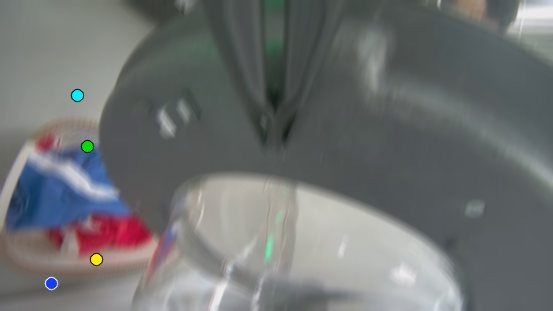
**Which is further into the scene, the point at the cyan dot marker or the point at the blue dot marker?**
the point at the cyan dot marker

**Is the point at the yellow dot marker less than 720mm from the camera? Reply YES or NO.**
YES

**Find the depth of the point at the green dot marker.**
395mm

